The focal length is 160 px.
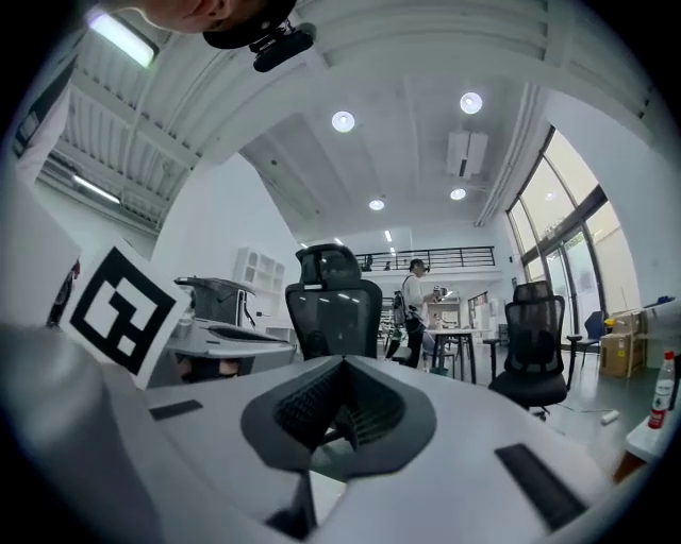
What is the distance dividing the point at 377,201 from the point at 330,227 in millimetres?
2462

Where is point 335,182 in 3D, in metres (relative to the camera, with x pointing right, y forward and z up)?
(-0.335, 5.551, 3.528)

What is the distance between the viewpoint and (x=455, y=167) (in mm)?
3710

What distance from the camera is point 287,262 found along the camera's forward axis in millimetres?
3679

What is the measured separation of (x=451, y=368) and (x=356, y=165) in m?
5.958

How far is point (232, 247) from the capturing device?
7.775 ft

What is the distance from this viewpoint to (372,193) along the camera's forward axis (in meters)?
5.909

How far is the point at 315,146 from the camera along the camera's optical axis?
419.8cm

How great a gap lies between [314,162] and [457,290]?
707.9 centimetres

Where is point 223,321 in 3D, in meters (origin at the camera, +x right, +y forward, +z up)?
(-0.969, 1.091, -0.369)

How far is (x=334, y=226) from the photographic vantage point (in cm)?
689.9

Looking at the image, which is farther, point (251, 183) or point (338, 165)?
point (338, 165)

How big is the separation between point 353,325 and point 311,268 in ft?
0.959

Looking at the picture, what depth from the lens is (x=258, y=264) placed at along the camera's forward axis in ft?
8.761

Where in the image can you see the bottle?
(664, 391)

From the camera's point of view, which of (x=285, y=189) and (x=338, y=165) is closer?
(x=338, y=165)

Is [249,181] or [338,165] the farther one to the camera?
[338,165]

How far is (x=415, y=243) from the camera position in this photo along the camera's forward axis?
5886mm
